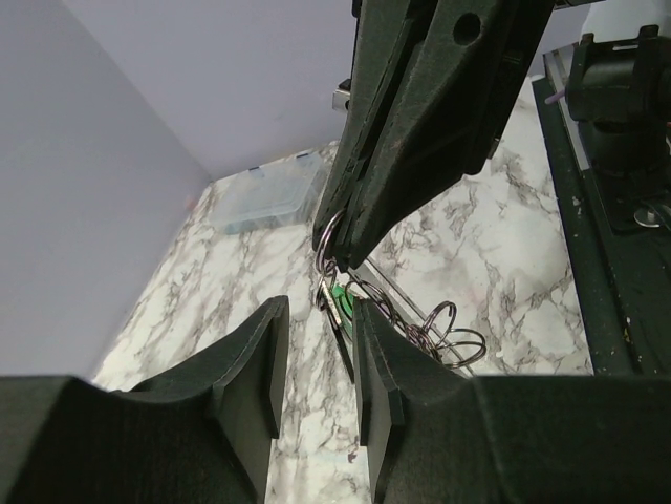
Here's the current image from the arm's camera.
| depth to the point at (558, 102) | 581 mm |
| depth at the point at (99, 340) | 700 mm |
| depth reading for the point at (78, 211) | 699 mm |
